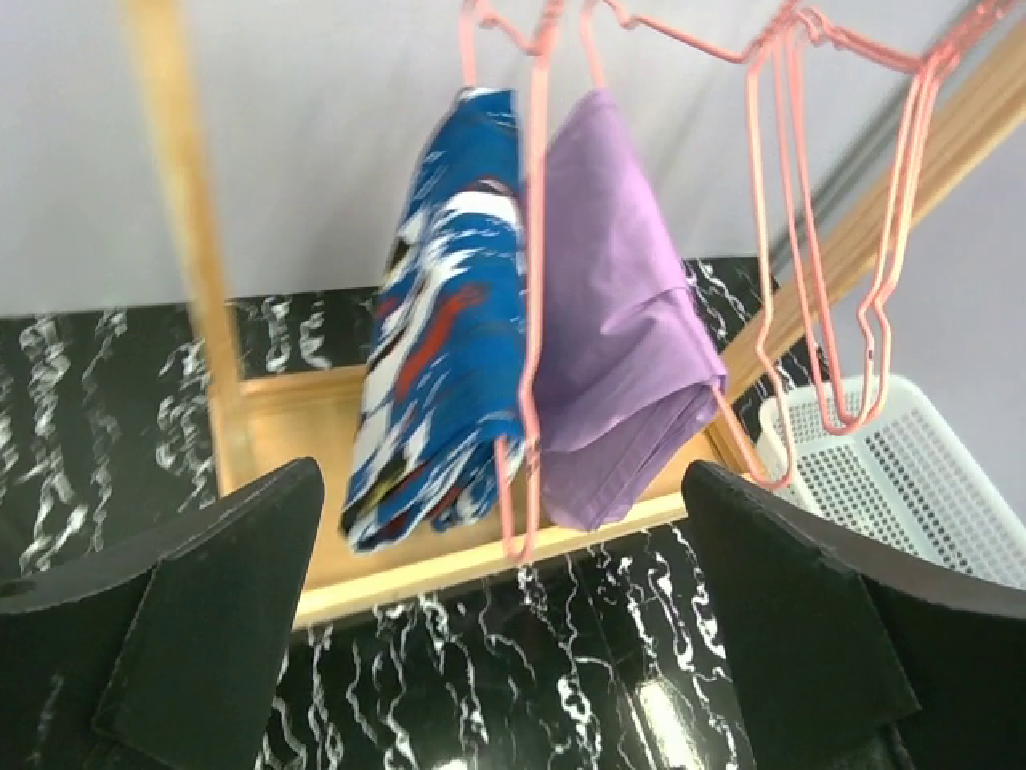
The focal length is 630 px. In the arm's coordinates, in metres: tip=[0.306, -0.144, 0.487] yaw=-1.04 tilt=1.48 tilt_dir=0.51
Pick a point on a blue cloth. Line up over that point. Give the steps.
Blue cloth: at (451, 320)
Where the gripper would land: (369, 724)
Error right in the image: about 0.000 m
Error up in the image: about 0.169 m
Image right, in the arm's axes = (cos(yaw), sin(yaw)) = (cos(-1.04), sin(-1.04)) = (0.506, -0.862)
Image up, in the arm's axes = (-sin(yaw), cos(yaw)) = (0.862, 0.506)
Move = error right * image right + error up * image up = 0.000 * (0.506, -0.862) + 0.169 * (0.862, 0.506) = (0.146, 0.086) m
Target = tip + move = (0.306, -0.144) + (0.146, 0.086) = (0.452, -0.058) m
Distance to move = sqrt(0.146^2 + 0.086^2) = 0.169 m
Lined up to begin with (within 0.02 m)? 0.169 >= 0.02, so no
